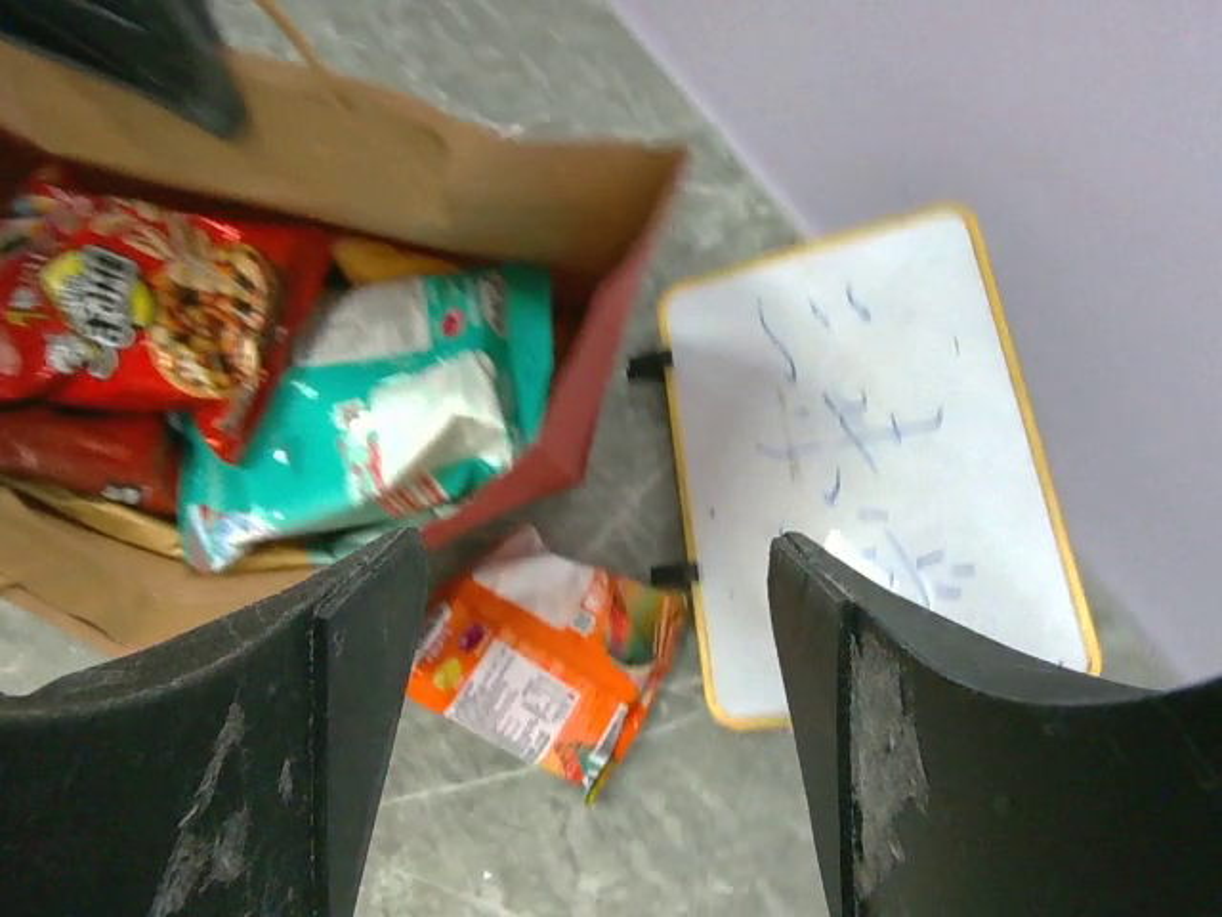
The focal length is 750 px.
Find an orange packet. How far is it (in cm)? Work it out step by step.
Position in the image: (545, 654)
Edges: (499, 746), (583, 566)
Apparent size = sqrt((583 - 499)^2 + (746 - 566)^2) = 199 px
Actual size: about 10.9 cm
Depth = focal length * actual size / apparent size = 750 * 10.9 / 199 = 41.1 cm
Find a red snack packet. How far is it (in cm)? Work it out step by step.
Position in the image: (117, 457)
Edges: (85, 493), (92, 413)
Apparent size = sqrt((92 - 85)^2 + (493 - 413)^2) = 80 px
Actual size: about 3.2 cm
Depth = focal length * actual size / apparent size = 750 * 3.2 / 80 = 30.0 cm
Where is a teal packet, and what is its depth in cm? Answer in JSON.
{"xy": [409, 400], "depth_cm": 32.3}
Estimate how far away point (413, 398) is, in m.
0.323
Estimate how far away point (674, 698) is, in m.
0.469
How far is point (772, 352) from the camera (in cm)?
49.3
